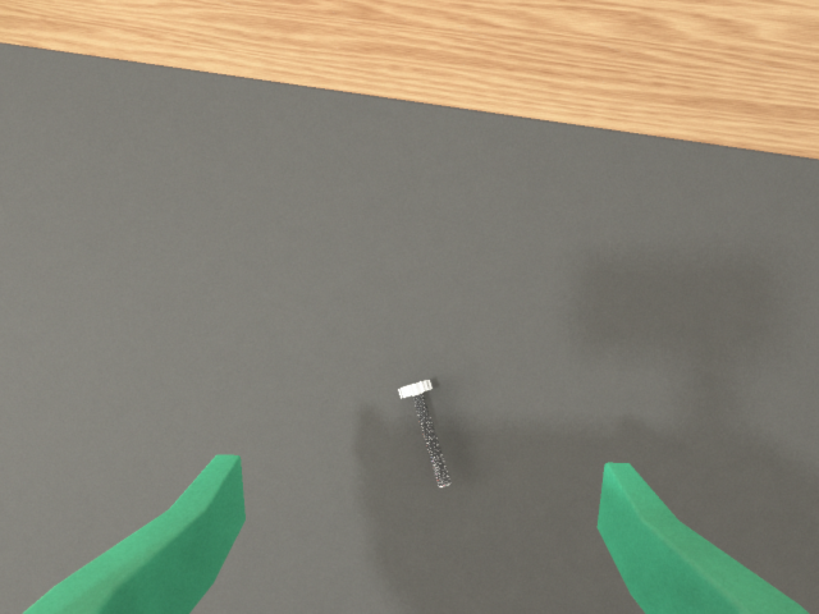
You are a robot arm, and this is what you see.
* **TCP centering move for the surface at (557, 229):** Right: 5.7 cm and up: 5.8 cm.
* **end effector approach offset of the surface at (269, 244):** 11.8 cm.
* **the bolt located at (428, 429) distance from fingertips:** 7.1 cm.
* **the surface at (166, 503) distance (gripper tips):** 15.3 cm.
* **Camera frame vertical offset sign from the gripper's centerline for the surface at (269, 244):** Up.
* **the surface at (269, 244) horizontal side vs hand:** Left.
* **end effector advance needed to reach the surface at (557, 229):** 10.1 cm.
